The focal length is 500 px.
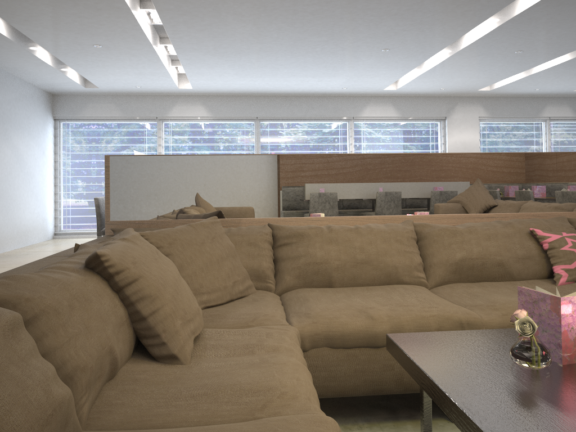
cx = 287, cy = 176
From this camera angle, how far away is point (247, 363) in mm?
1253

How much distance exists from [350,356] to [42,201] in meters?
7.72

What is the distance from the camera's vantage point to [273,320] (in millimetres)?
1699

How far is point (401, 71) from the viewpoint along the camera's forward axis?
7.26 m

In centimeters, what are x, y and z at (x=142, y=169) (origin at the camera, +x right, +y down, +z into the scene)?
(-72, -4, 245)

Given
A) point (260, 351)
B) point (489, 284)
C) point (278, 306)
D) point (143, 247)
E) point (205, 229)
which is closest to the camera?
point (260, 351)

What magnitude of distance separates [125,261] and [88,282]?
135 millimetres

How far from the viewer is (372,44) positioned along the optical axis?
5.83 metres

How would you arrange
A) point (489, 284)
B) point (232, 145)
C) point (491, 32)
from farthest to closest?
point (232, 145) → point (491, 32) → point (489, 284)

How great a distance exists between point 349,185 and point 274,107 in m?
6.63

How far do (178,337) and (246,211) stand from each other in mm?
1231

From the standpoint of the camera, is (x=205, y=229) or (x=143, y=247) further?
(x=205, y=229)

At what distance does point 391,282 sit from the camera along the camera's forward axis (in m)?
2.19

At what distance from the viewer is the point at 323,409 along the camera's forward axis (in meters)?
1.87

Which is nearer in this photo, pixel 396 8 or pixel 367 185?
pixel 367 185

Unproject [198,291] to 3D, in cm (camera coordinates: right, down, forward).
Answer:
(-32, 41, 180)

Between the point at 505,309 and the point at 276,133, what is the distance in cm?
757

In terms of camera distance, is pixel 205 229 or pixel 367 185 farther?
pixel 367 185

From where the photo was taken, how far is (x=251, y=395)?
1058 millimetres

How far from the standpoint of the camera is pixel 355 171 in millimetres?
2550

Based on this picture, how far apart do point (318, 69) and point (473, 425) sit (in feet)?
21.2

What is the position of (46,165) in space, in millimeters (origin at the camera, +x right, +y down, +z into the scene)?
(-4044, -197, 8343)

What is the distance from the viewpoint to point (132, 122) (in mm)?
8891
